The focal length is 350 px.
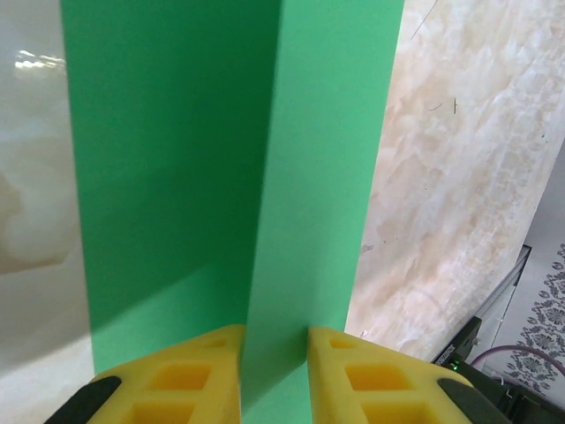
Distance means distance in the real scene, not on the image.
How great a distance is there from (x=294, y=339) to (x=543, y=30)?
0.949ft

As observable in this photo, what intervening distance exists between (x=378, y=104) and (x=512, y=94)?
0.699 ft

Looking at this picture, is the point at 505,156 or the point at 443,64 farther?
the point at 505,156

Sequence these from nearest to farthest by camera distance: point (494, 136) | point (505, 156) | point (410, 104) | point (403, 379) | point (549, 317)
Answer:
point (403, 379) < point (410, 104) < point (494, 136) < point (505, 156) < point (549, 317)

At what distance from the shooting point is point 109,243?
0.275 feet

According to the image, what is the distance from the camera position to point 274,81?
68mm

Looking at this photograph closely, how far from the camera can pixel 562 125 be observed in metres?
0.40

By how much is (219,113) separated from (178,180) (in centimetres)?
1.8

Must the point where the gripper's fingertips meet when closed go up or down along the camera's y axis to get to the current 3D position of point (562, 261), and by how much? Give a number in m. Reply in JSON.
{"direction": "down", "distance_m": 0.041}

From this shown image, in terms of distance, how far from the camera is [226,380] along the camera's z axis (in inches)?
2.52

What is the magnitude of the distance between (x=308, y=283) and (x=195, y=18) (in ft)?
0.22

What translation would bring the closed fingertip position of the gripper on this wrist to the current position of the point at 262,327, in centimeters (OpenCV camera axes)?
(-0.4, -0.7, -1.0)

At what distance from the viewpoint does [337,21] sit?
76 mm

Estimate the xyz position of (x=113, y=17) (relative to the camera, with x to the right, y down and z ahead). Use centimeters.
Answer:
(-3.2, -3.8, 6.7)

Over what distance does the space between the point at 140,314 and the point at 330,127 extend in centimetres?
6.9

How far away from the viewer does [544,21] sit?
23.9 centimetres

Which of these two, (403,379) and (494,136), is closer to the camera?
(403,379)

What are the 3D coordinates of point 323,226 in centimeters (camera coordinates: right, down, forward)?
(1.3, 0.3, 9.5)

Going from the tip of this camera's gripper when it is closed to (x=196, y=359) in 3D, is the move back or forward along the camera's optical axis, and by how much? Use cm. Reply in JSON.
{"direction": "back", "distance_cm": 2.2}

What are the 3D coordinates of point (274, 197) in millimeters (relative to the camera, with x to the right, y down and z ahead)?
(0, -4, 77)

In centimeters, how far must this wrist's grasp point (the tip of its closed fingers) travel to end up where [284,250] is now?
2.7

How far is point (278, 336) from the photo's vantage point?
0.293 ft

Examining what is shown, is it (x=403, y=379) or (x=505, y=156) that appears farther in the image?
(x=505, y=156)

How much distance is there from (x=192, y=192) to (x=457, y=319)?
0.41m

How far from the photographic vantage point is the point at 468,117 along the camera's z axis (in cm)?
20.9

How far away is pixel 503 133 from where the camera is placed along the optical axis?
26.8 cm

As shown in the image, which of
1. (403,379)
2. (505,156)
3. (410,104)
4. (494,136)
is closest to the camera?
(403,379)
